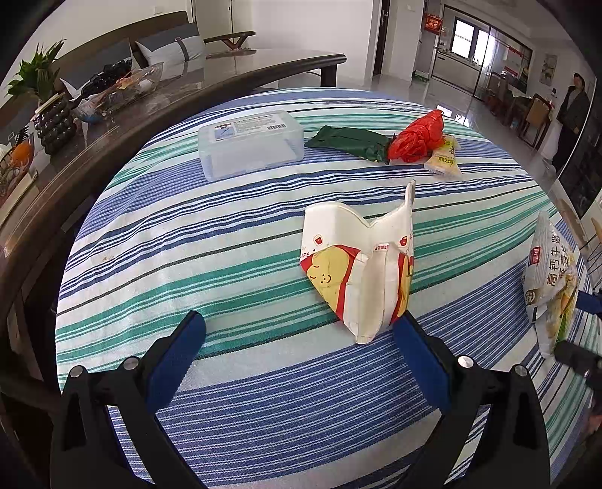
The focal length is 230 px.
### What's the z-distance of the surface at (385, 307) from the camera? Roughly is fine. Say it as you would aloud.
ninety-seven millimetres

### What's the z-distance of the surface at (490, 301) from the camera? Roughly is fine. Say it as you would aloud.
one hundred eighteen millimetres

### What's the z-distance of the surface at (354, 122) from the camera? Roughly is fine. Say it as you would aloud.
two hundred fifty-seven millimetres

### What's the z-distance of the surface at (329, 97) from the camera? Roughly is fine. Say it as you would aloud.
three hundred twenty-three millimetres

